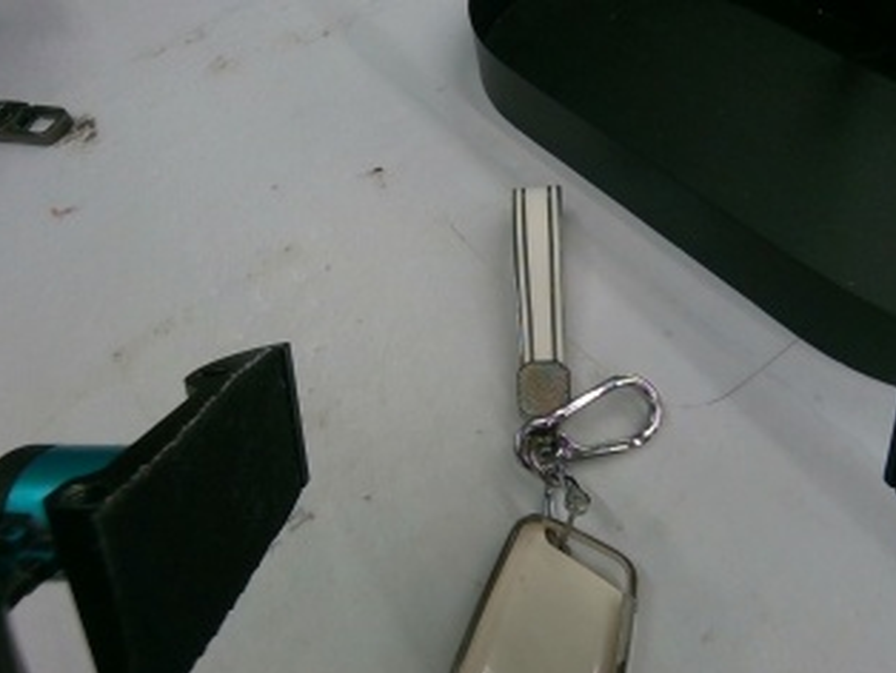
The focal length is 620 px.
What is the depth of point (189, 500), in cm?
6.5
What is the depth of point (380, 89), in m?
0.289
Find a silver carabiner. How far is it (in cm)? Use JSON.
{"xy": [546, 449], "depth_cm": 18.5}
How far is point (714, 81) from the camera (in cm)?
27.1
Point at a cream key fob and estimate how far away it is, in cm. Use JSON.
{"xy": [552, 625], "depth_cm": 16.0}
